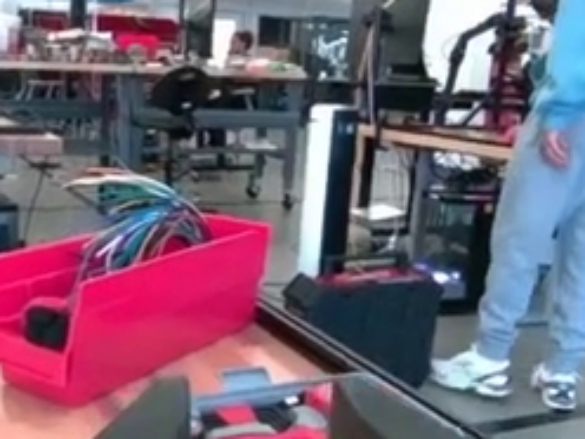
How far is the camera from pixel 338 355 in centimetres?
64.1

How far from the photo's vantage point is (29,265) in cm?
59.0

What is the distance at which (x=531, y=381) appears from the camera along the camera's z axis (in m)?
2.667

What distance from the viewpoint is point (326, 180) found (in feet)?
8.495

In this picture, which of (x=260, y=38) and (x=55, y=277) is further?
(x=260, y=38)

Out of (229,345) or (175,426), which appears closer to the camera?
(175,426)

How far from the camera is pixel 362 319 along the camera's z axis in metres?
2.348

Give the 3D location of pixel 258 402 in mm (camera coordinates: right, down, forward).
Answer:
(-25, 129, 535)

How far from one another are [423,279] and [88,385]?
1.989 meters

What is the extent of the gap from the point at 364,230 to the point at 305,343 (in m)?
3.397

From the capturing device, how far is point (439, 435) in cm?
8.5

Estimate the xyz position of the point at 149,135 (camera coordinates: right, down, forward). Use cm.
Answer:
(-85.5, -49.2, 454.8)

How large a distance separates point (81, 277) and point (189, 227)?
5.43 inches

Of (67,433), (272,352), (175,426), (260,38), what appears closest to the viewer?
(175,426)

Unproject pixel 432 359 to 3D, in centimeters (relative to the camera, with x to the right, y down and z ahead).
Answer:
(47.6, 49.0, 271.5)

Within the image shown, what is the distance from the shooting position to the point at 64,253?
62.2cm

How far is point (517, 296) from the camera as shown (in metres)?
2.452

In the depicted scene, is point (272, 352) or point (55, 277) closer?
point (55, 277)

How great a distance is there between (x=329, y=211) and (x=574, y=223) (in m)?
0.741

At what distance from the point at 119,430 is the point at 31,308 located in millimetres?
493

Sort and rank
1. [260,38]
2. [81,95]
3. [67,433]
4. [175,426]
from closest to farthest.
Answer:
[175,426]
[67,433]
[81,95]
[260,38]

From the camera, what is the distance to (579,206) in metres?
2.376

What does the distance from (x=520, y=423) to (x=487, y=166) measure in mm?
1578
